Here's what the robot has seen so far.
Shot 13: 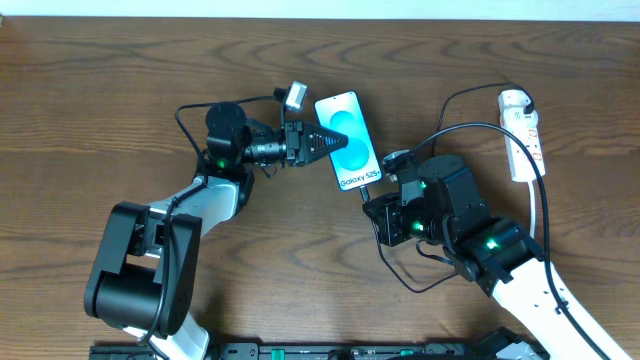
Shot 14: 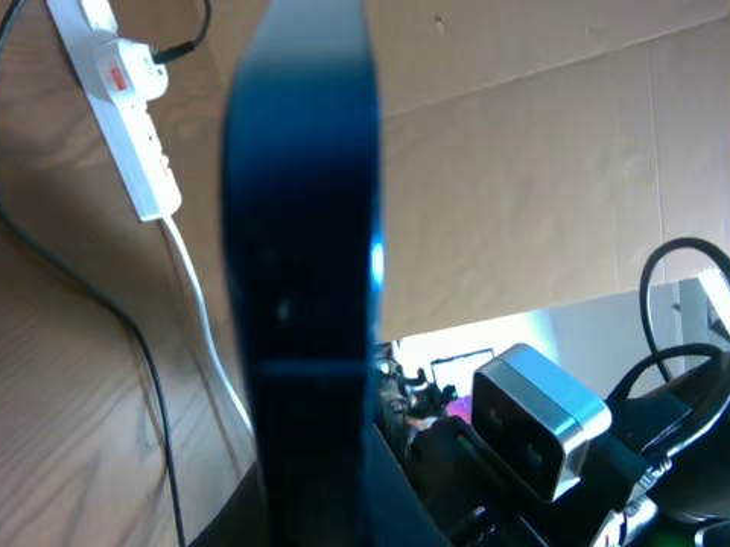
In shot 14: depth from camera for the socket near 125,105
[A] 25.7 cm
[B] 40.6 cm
B
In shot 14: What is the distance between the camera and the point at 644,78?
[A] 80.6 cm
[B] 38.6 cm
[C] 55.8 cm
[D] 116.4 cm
A
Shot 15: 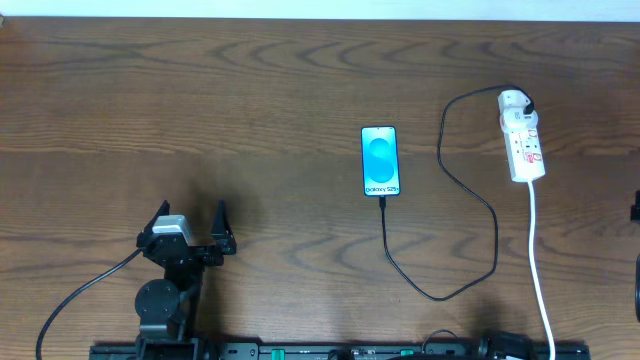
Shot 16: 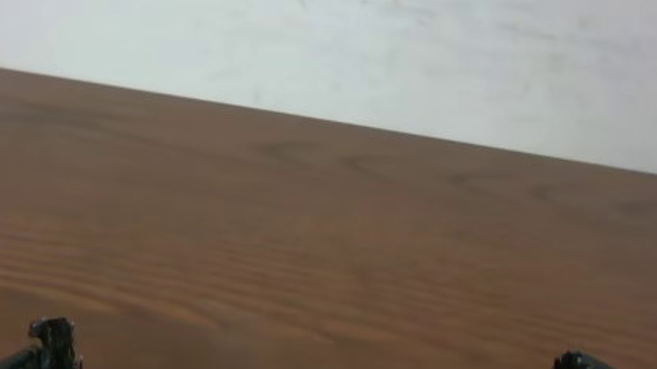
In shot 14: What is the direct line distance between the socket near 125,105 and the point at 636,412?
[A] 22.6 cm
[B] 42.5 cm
B
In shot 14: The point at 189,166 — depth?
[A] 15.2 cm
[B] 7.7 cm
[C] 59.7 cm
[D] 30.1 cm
C
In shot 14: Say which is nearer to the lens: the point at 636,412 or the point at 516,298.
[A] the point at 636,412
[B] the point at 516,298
A
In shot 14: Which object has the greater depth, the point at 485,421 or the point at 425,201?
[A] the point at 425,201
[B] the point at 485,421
A
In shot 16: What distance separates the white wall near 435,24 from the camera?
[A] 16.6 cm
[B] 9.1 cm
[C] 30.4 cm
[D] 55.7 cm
D
